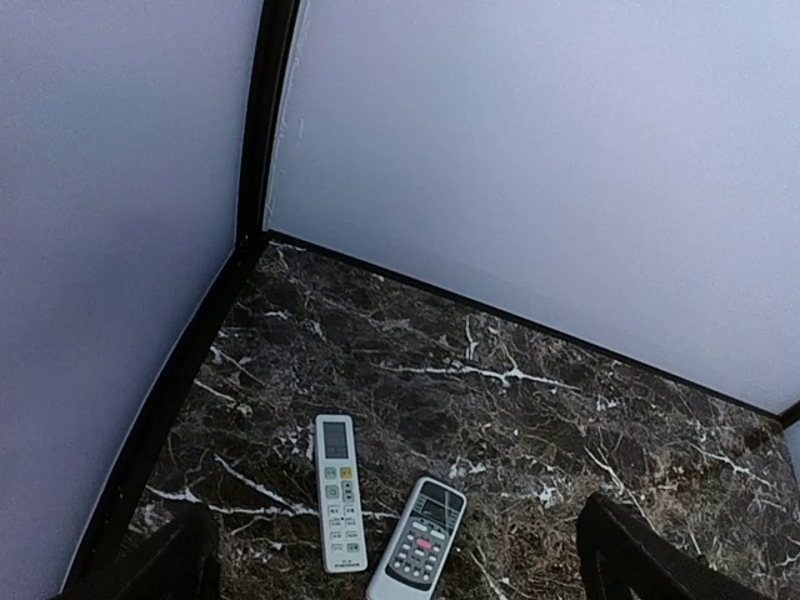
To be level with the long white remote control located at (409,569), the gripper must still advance 14 centimetres.
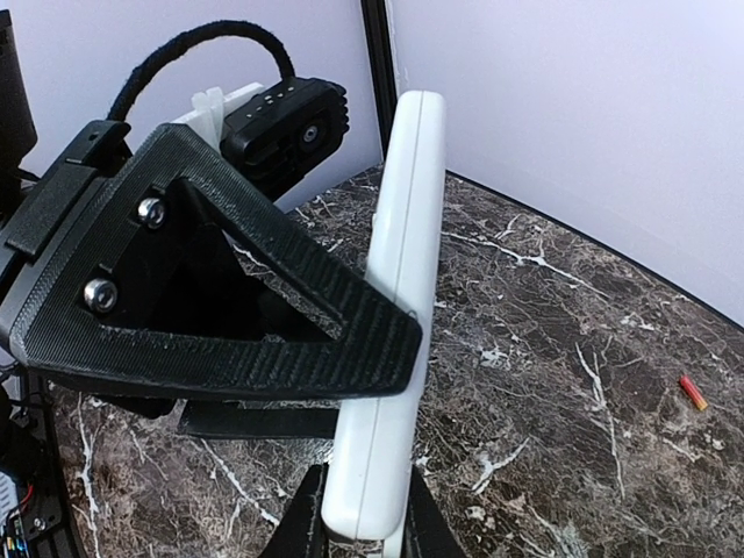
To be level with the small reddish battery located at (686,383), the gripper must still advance 17 centimetres.
